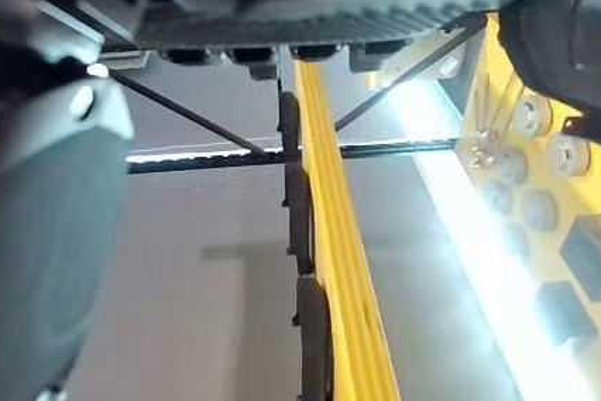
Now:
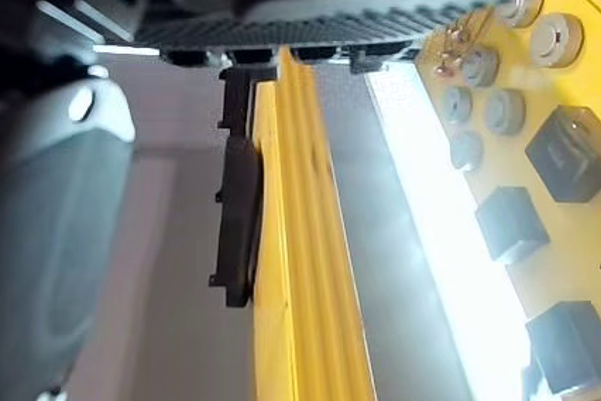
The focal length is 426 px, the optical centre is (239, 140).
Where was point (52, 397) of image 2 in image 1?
on the gripper
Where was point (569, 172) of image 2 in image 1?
[599, 274]
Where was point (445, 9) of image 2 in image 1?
on the gripper
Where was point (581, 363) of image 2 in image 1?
out of view
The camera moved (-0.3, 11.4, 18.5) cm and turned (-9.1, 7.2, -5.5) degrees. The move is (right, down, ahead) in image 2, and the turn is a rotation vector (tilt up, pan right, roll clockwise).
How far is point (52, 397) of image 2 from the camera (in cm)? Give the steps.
Match in image 1: it moves with the camera, so can't triangulate
Depth ≈ 7.5 cm
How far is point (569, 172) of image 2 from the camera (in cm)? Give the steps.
Match in image 1: (599, 274)
Lens distortion: small
With the camera's turn undone = (599, 274) rotated by (9.1, -7.2, 5.5) degrees = (495, 221)
Shift in x = 495 − 569 = -74 px
Pixels from centre = 495 − 239 = 256 px
Depth = (focal length × move right − pixels from centre × move ahead) / shift = (426 × (-0.3) − 256 × 18.5) / (-74) = (-127.8 − 4736) / (-74) = -4863.8 / (-74) = 65.7 cm
